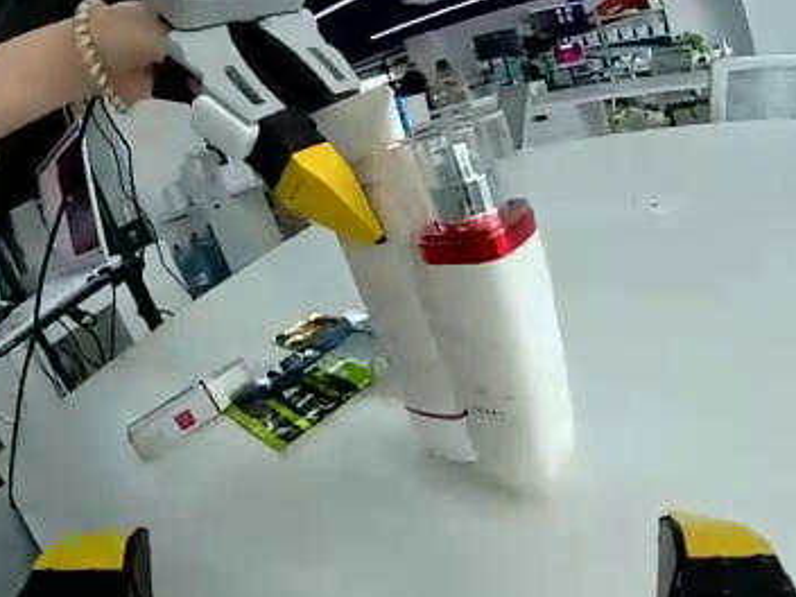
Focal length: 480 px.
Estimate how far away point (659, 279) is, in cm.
33.8
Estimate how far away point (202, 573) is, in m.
0.22
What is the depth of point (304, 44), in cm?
20.3
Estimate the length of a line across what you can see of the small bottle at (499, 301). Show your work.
True size ≈ 4.9 cm
Opposite edges: (427, 319), (550, 289)
Apparent size = √((550 − 427)² + (319 − 289)²) = 127 px
